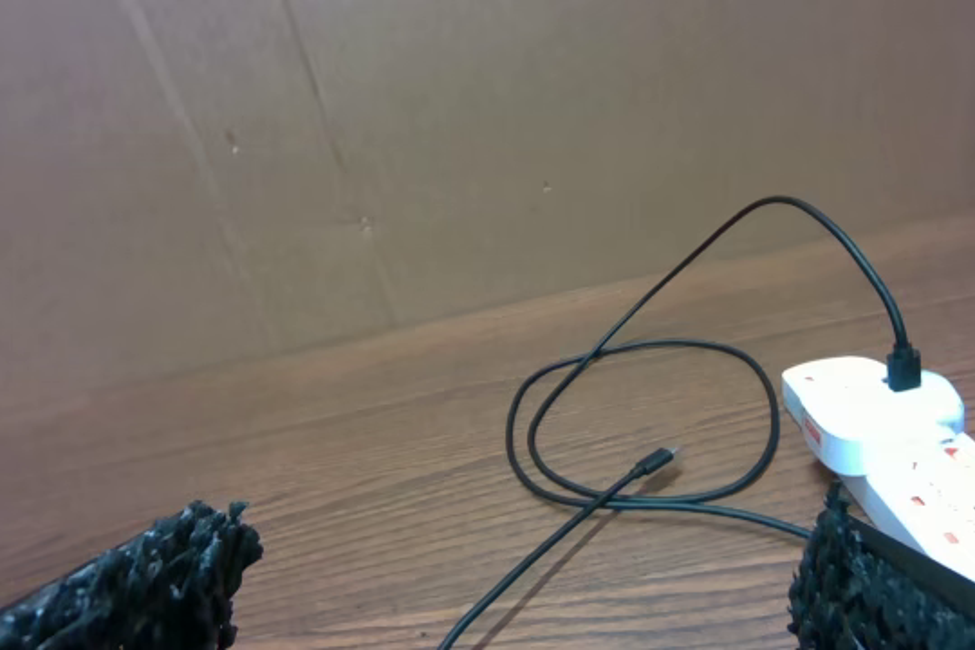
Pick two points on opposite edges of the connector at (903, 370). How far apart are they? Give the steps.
Actual span ≈ 2.3 cm
Edges: (903, 345), (903, 390)
Span in pixels = 390 − 345 = 45 px
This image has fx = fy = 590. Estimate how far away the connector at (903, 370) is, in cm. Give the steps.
Depth = focal length × actual span ÷ span in pixels = 590 × 2.3 ÷ 45 = 30.2 cm
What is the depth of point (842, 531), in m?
0.085
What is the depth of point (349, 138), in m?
0.571
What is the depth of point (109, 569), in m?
0.069
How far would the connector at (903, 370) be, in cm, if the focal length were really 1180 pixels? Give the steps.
Depth = focal length × actual span ÷ span in pixels = 1180 × 2.3 ÷ 45 = 60.3 cm
